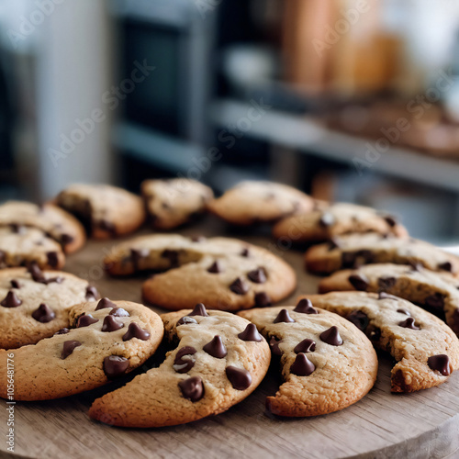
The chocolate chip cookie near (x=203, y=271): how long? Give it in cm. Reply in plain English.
It comes to about 8.4cm.

